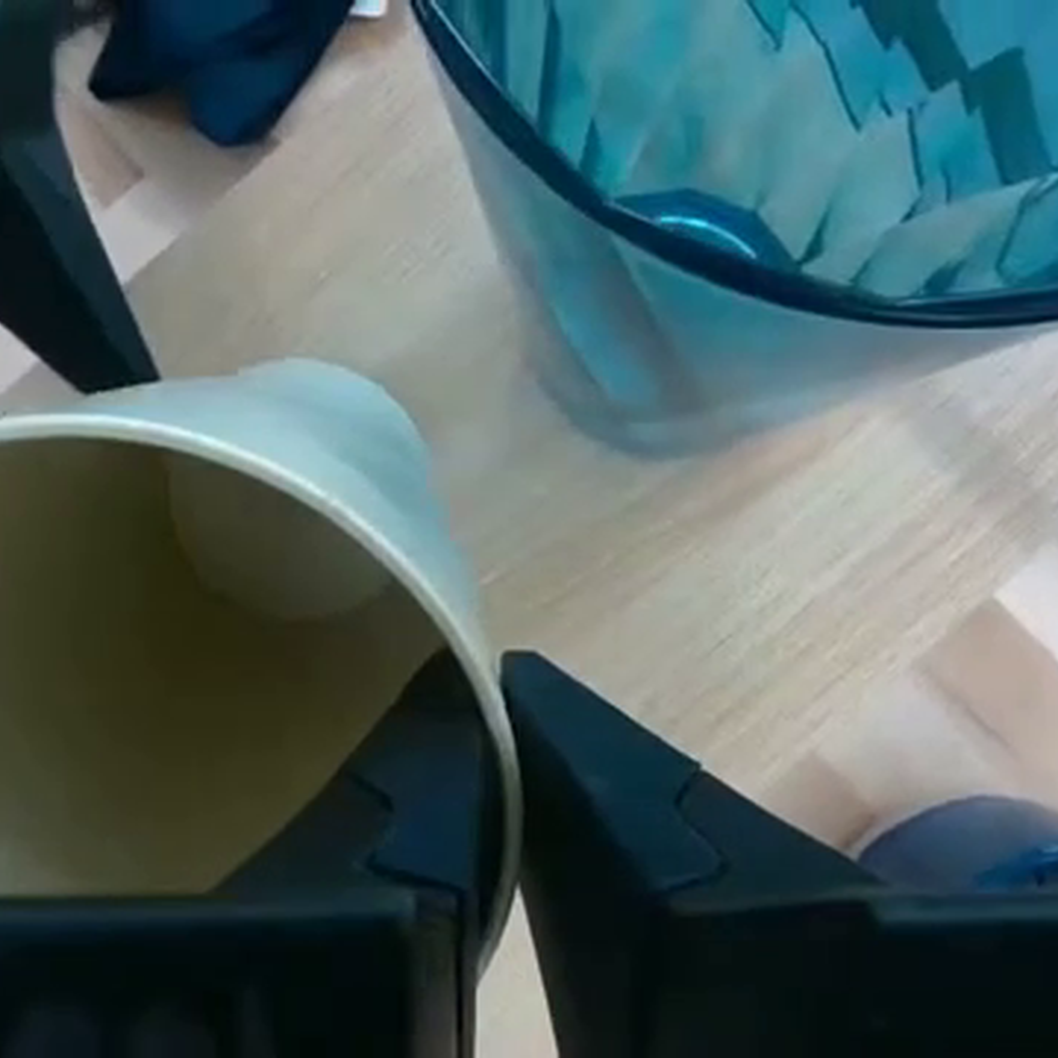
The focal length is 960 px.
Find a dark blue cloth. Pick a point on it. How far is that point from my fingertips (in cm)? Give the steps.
Where the fingertips would meet: pixel (516, 690), depth ~ 10.9 cm
Dark blue cloth: pixel (221, 48), depth ~ 37.8 cm
Ahead = object depth - fingertip depth = 37.8 - 10.9 = 26.9 cm
Right of the fingertips ~ -9.1 cm
Down from the fingertips ~ -20.9 cm
Straight-line distance = sqrt(ahead**2 + right**2 + down**2) = sqrt(26.9**2 + (-9.1)**2 + (-20.9)**2) = 35.3 cm
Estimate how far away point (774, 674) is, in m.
0.22
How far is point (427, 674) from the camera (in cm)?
9.7
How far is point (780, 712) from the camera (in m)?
0.22
